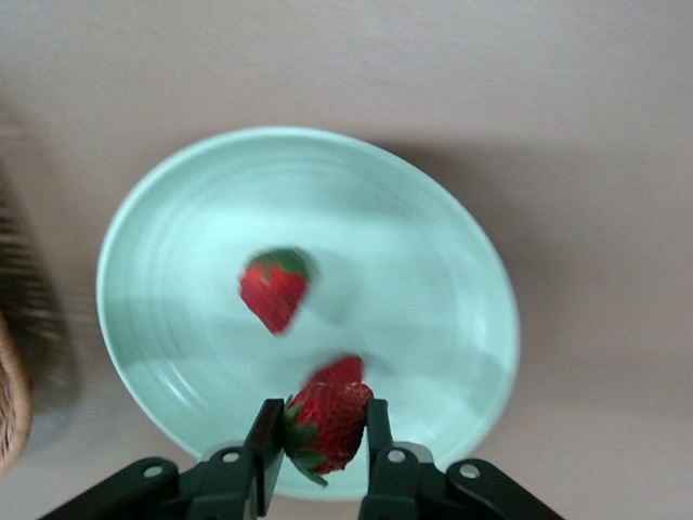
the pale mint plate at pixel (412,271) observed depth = 19.7 cm
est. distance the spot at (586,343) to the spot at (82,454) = 32.4 cm
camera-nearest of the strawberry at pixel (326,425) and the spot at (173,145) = The strawberry at pixel (326,425)
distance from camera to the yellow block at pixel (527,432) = Can't see any yellow block
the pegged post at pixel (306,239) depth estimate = No pegged post in view
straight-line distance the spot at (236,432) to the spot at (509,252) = 18.0 cm
